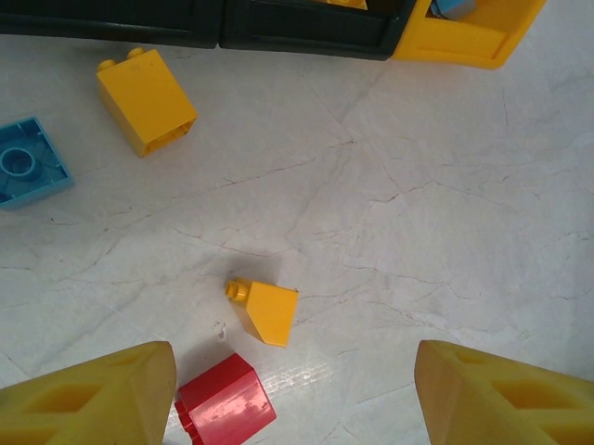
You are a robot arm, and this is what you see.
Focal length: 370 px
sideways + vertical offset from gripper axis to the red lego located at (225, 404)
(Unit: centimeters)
left by 3.4, down by 9.1
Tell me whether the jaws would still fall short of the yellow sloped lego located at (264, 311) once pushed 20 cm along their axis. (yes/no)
no
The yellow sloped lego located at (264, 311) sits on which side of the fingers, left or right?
left
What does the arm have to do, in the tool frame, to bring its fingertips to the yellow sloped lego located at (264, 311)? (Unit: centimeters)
left by 1.5, down by 5.6, forward by 8.8
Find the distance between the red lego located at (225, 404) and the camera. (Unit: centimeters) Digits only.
18.4
